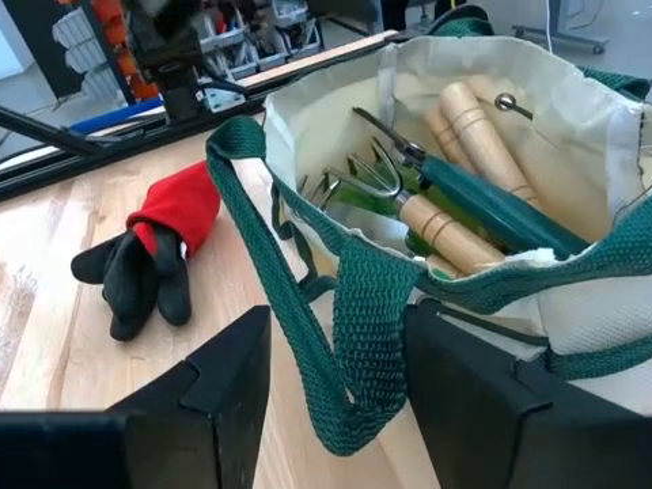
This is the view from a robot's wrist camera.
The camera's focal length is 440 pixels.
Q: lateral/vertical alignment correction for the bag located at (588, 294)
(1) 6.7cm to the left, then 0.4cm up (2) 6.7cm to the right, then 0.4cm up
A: 2
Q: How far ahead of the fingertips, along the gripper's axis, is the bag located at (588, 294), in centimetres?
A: 0.8cm
